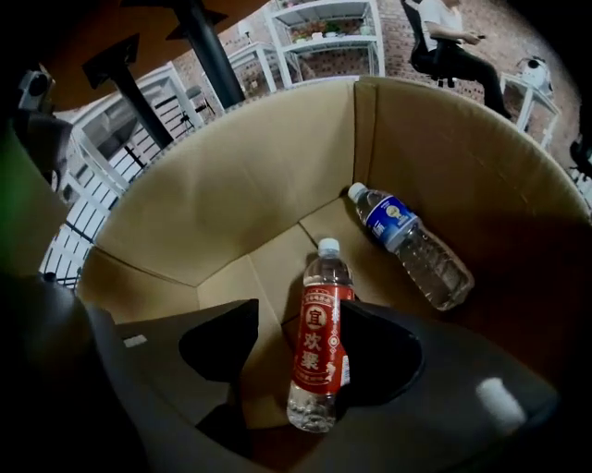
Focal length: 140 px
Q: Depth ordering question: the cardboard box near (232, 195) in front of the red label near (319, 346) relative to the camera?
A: no
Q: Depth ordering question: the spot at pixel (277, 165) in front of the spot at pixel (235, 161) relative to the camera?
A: no
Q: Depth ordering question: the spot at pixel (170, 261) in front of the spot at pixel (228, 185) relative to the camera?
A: no
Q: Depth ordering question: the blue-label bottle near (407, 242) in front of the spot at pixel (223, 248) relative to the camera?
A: yes
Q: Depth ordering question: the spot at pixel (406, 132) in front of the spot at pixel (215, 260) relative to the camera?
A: yes
